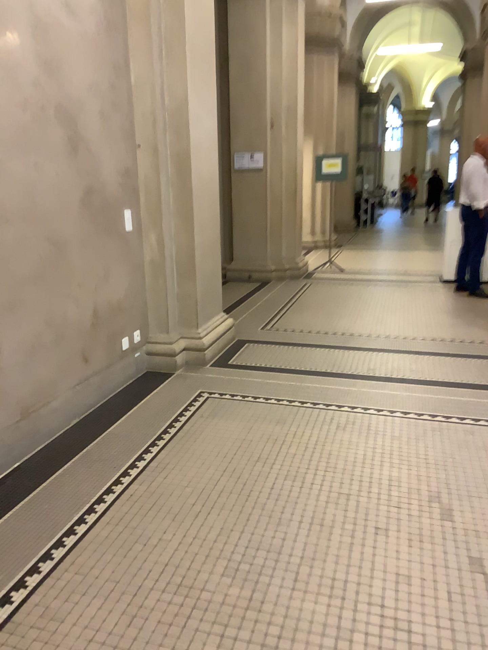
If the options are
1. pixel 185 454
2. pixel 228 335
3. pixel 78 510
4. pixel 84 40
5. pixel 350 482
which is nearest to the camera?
pixel 78 510

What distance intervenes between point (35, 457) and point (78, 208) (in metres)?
1.46

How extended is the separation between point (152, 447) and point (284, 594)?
127 centimetres

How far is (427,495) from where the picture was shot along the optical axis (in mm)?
2463

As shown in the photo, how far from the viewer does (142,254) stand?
4.09 metres

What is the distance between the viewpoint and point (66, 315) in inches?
125

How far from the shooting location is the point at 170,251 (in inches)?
163

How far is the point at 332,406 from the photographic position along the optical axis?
3463mm

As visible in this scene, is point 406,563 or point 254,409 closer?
point 406,563

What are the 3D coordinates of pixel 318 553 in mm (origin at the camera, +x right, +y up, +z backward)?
(288, -909, -2092)

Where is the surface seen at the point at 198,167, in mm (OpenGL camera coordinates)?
(-355, 1194, -4309)

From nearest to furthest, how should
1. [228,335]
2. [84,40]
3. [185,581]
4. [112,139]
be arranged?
[185,581]
[84,40]
[112,139]
[228,335]

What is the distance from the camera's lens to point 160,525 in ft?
7.49

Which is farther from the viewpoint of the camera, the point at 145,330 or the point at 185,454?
the point at 145,330

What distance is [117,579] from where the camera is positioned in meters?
1.98

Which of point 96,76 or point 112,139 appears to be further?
point 112,139

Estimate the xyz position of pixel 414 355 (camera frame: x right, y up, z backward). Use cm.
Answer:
(137, -30, -436)

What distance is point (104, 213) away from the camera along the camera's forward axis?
11.7 feet

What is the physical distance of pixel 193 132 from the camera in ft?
13.7

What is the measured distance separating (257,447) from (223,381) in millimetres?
1019

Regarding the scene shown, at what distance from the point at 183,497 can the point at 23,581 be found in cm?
74

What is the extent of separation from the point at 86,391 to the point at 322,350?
6.48ft

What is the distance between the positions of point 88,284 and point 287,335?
204cm
